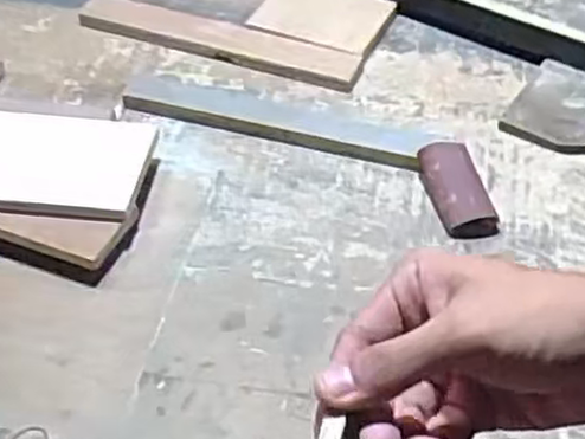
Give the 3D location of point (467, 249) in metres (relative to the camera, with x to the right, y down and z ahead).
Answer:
(0.176, 0.030, 0.856)

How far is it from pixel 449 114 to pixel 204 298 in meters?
0.376

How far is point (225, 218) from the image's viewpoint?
892mm

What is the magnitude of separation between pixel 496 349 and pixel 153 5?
92.0 centimetres

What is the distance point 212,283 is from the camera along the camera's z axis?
0.834 m

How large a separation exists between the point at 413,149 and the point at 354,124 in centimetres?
7.5

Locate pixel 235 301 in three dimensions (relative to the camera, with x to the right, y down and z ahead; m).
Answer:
(-0.054, 0.077, 0.819)

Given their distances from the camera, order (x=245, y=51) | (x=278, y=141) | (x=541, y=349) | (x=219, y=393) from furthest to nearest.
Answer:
(x=245, y=51) > (x=278, y=141) > (x=219, y=393) > (x=541, y=349)

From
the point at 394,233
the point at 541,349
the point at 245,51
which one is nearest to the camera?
the point at 541,349

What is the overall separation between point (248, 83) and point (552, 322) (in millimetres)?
765

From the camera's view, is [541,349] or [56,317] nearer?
[541,349]

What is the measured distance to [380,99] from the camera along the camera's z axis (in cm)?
101.0

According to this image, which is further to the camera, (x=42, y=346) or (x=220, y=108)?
(x=220, y=108)

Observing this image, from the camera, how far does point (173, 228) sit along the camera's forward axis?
2.871 ft

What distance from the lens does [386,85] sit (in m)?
1.024

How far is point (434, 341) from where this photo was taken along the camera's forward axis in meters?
0.312

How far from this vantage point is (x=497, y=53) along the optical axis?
3.461 feet

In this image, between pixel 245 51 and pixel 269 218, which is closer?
pixel 269 218

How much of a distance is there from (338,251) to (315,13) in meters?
0.392

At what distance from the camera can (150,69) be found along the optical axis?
3.485 ft

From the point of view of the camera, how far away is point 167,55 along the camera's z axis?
1076mm

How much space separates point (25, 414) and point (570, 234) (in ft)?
1.770

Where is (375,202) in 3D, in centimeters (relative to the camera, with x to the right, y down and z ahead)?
(8.9, -1.8, 90.4)
